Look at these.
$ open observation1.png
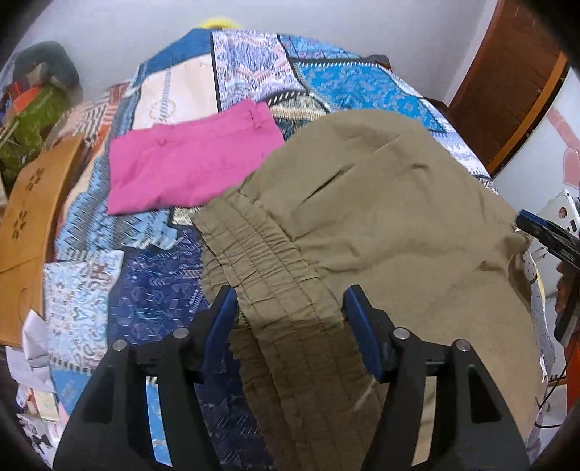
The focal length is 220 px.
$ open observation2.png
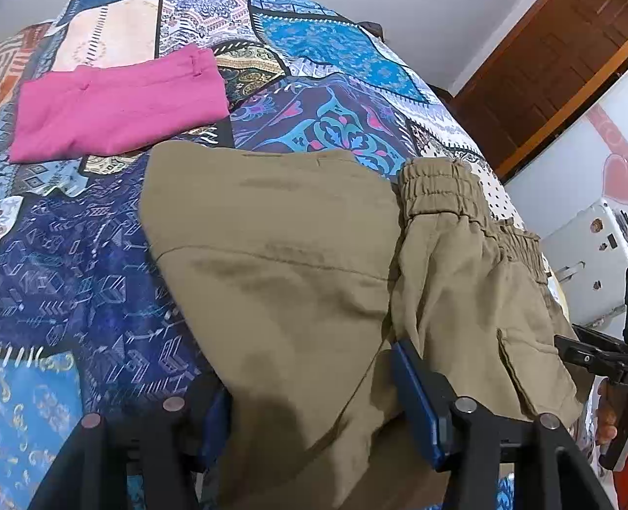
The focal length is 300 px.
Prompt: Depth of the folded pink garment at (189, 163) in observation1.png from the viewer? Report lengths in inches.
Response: 10.4 in

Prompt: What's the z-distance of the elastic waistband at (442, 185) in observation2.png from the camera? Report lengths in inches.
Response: 6.2 in

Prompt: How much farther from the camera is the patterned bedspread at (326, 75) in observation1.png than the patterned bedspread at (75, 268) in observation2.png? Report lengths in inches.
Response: 8.7 in

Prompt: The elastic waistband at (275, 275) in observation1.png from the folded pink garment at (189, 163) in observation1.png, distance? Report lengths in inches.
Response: 8.7 in

